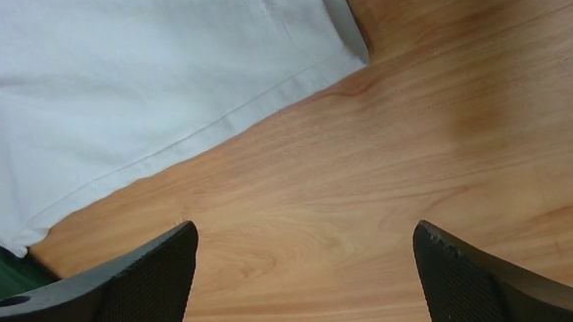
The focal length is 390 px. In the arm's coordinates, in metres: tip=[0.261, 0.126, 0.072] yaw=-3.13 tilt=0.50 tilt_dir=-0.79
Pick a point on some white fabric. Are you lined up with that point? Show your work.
White fabric: pixel (142, 53)
Spot straight below the gripper: (348, 166)
Gap right in the picture ~ -0.114 m
Gap up in the picture ~ 0.050 m
Picture right, in the arm's axes = (cos(yaw), sin(yaw)) = (cos(-3.13), sin(-3.13)) = (-1.000, -0.012)
Picture up, in the arm's axes = (-sin(yaw), cos(yaw)) = (0.012, -1.000)
Move = gap right * picture right + gap up * picture up = -0.114 * (-1.000, -0.012) + 0.050 * (0.012, -1.000) = (0.115, -0.049) m
Target = tip + move = (0.261, 0.126) + (0.115, -0.049) = (0.376, 0.077) m
Distance to move = sqrt(0.115**2 + (-0.049)**2) = 0.125 m
Lined up (within 0.02 m)? 0.125 >= 0.02, so no
